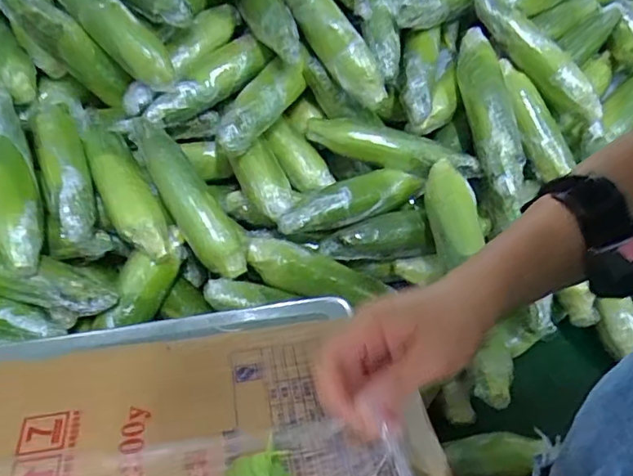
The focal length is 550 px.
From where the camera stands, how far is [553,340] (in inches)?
27.38

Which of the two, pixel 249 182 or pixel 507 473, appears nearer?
pixel 507 473

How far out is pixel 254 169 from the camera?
0.668m

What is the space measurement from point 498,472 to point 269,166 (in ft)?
1.416

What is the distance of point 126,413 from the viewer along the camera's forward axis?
35.5 centimetres

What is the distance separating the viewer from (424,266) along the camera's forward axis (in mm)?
719

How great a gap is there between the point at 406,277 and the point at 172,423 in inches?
16.77

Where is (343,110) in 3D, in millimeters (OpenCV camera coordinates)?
(36, -173, 752)

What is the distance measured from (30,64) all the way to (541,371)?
72.8 centimetres

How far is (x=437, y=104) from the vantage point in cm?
77.1

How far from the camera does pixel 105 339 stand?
40.3cm

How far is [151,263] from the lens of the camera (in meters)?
0.628

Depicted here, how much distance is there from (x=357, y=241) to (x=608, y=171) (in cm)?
33.8

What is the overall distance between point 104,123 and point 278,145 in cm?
21.9

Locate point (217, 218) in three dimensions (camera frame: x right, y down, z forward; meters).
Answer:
(-0.113, -0.022, 0.635)

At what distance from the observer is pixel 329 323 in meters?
0.414

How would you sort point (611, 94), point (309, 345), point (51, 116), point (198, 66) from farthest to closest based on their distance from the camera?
1. point (611, 94)
2. point (198, 66)
3. point (51, 116)
4. point (309, 345)

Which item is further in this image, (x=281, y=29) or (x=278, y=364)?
(x=281, y=29)

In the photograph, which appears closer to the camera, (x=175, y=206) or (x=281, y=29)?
(x=175, y=206)

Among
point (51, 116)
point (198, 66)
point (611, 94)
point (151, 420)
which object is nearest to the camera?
point (151, 420)

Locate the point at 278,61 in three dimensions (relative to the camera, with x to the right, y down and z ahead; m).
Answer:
(-0.046, -0.215, 0.678)

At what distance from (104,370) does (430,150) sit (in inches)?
19.81

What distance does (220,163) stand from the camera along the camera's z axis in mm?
734
